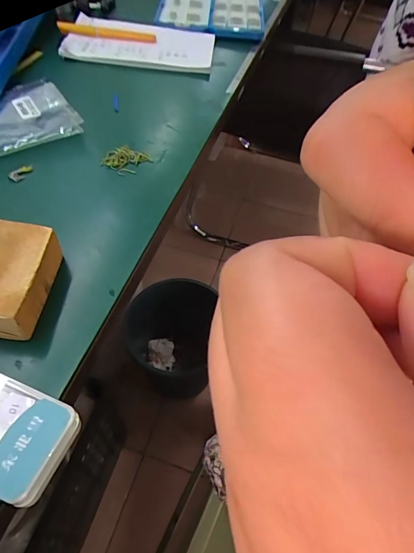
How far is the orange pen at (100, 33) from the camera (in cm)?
56.5
